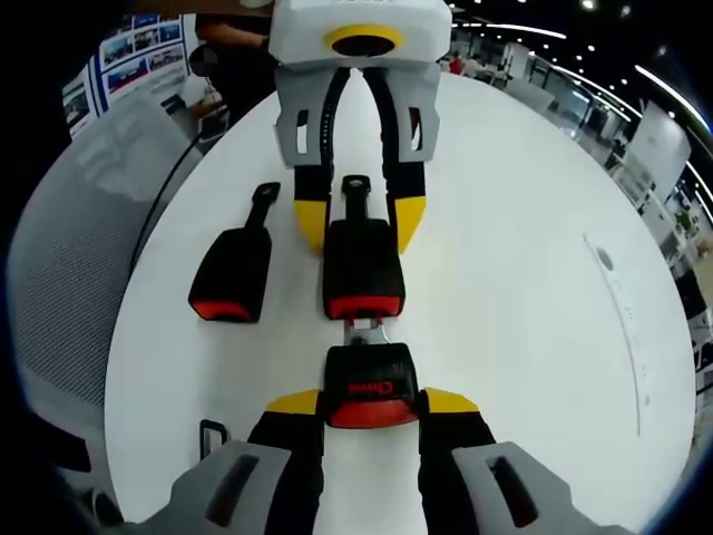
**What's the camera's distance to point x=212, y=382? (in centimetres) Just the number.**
13.0

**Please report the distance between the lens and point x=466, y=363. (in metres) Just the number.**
0.147

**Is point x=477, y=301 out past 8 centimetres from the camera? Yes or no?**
Yes

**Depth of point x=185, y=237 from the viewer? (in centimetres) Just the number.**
19.9

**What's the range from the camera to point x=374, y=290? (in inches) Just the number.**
5.6

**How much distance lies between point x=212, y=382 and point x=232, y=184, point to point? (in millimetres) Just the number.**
230

